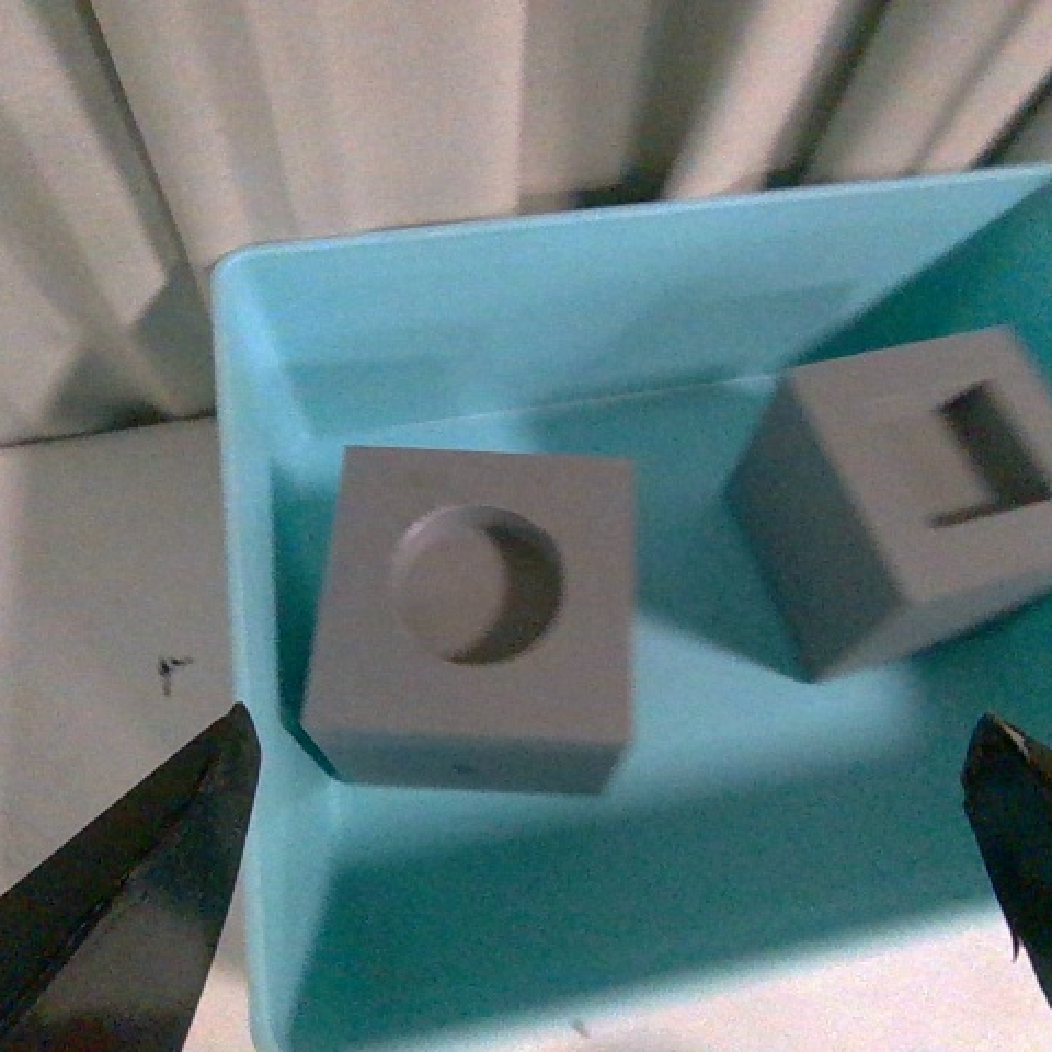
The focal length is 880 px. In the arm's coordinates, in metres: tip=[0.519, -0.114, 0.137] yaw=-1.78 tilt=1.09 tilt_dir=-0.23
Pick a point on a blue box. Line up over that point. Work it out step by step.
Blue box: at (353, 318)
Where the gripper would land: (499, 956)
Offset right in the image ≈ -0.059 m
Offset up in the image ≈ 0.195 m
Image right, in the arm's axes = (cos(yaw), sin(yaw)) = (cos(-1.78), sin(-1.78)) = (-0.208, -0.978)
Image up, in the arm's axes = (-sin(yaw), cos(yaw)) = (0.978, -0.208)
Move = offset right · image right + offset up · image up = -0.059 · (-0.208, -0.978) + 0.195 · (0.978, -0.208) = (0.203, 0.017) m
Target = tip + move = (0.519, -0.114) + (0.203, 0.017) = (0.722, -0.097) m
Length of the move = √(0.203² + 0.017²) = 0.204 m
Already lined up (within 0.02 m)? 0.204 ≥ 0.02, so no
